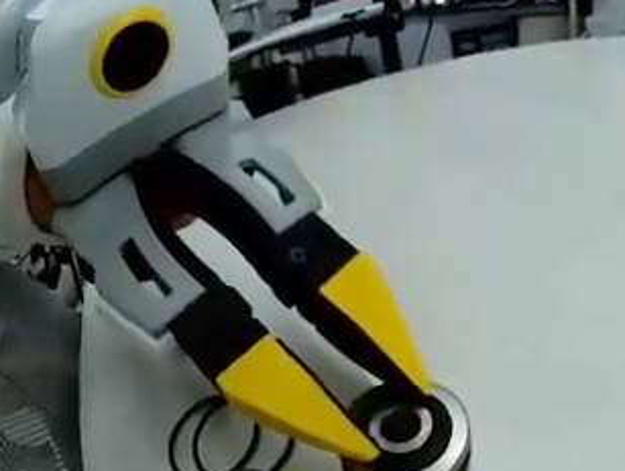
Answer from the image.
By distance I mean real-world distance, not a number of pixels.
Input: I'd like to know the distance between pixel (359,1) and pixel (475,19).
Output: Estimated: 1329 millimetres.
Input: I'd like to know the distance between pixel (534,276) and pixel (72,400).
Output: Estimated: 261 millimetres.
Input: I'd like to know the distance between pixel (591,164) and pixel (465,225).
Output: Estimated: 113 millimetres.
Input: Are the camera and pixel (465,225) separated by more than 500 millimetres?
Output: No
